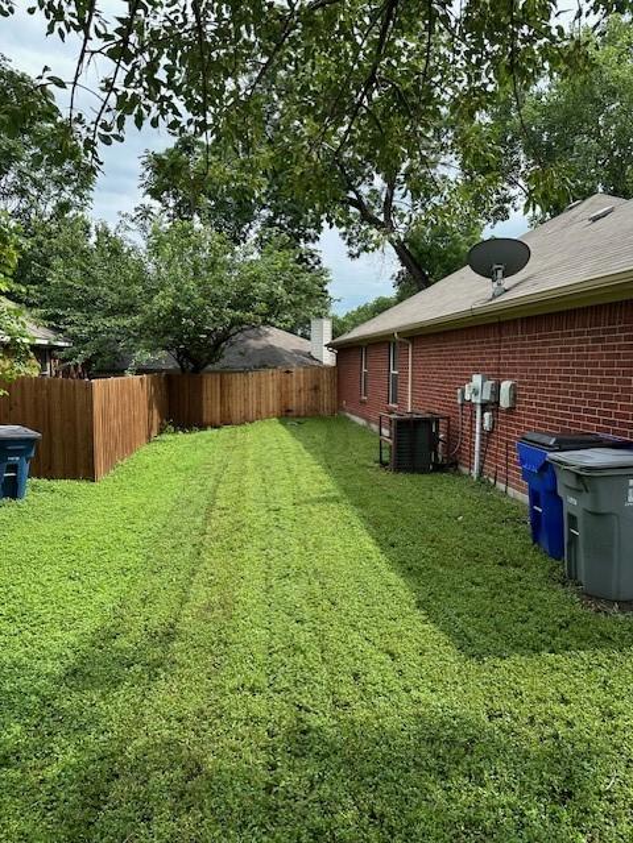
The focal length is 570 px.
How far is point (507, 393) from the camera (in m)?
7.160
